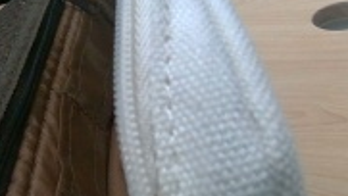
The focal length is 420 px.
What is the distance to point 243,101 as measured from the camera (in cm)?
7.1

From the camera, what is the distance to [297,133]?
0.252 m

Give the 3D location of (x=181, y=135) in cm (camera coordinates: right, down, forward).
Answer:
(0.1, 0.6, 6.8)

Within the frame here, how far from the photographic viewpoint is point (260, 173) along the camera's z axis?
65 mm

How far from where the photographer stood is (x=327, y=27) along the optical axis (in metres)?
0.348

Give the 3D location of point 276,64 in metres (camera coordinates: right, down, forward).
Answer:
(0.077, -0.025, 0.321)

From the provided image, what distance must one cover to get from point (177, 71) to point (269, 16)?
334 mm

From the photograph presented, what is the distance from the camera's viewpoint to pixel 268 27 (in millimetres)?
372

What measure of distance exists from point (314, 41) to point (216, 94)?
0.931ft

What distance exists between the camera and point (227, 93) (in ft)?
0.236

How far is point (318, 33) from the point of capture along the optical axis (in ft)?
1.114

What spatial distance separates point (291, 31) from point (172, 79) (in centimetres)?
30.2

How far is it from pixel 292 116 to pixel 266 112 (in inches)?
8.07

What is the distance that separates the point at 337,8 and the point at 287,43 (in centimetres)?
6.6

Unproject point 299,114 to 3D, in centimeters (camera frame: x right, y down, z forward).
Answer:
(7.9, 1.1, 26.7)

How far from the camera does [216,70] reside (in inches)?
2.92

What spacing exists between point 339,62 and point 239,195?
0.262m

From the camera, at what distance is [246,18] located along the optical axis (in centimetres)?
39.8
